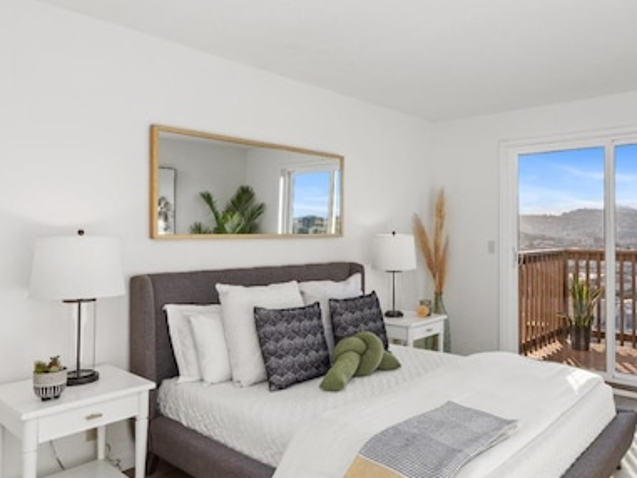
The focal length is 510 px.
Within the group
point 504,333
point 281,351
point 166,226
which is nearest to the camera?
point 281,351

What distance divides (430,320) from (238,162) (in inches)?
77.1

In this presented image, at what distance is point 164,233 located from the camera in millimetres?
3237

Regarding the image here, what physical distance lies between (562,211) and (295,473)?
3.48 m

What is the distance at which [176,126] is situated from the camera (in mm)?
3286

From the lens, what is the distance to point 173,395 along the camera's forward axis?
9.38ft

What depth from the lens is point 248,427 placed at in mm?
2383

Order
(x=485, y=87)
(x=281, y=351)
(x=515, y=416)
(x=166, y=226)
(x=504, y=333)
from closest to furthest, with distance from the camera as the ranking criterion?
(x=515, y=416) → (x=281, y=351) → (x=166, y=226) → (x=485, y=87) → (x=504, y=333)

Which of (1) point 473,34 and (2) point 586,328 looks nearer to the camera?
(1) point 473,34

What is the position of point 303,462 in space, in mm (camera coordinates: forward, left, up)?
(1993, 53, -873)

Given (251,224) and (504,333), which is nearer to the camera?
(251,224)

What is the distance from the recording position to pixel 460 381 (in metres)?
2.48

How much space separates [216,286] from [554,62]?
8.53ft

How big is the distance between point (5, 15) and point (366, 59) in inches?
74.6

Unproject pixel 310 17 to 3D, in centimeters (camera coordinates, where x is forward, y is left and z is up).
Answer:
(283, 3, 116)

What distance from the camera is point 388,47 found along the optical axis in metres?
3.18

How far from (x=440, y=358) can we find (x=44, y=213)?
229cm

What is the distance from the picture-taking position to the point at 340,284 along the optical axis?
3576mm

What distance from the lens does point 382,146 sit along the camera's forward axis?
4634 mm

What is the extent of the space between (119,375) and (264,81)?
2.13 m

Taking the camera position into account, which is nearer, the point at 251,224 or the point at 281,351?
the point at 281,351

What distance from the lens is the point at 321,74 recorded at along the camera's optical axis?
377 cm

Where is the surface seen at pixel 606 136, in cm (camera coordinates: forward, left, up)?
(400, -238, 86)
